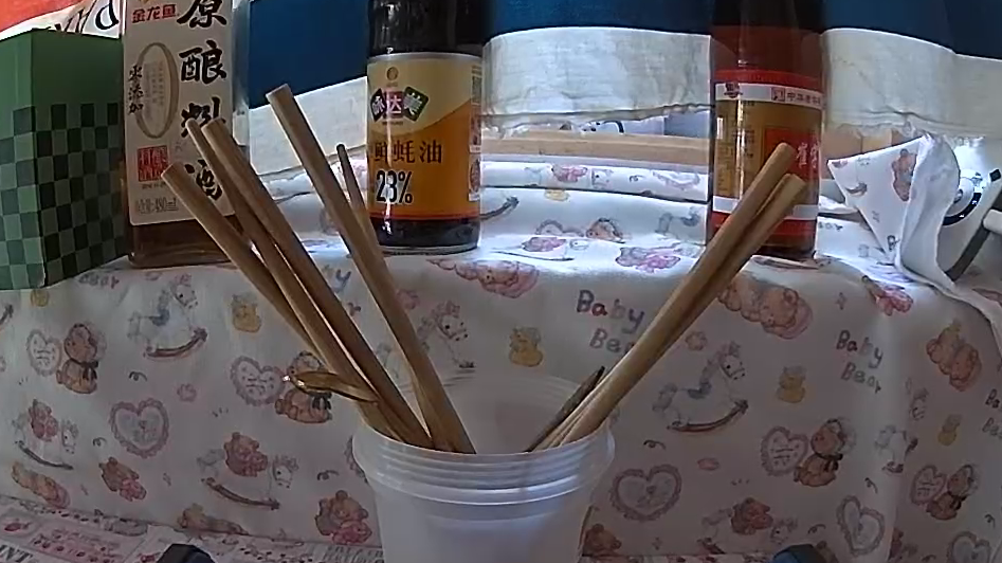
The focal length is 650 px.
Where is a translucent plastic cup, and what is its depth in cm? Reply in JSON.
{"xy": [479, 533], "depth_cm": 21.0}
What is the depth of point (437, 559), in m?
0.219
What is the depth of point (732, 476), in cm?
30.7
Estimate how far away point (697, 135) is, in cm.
42.8
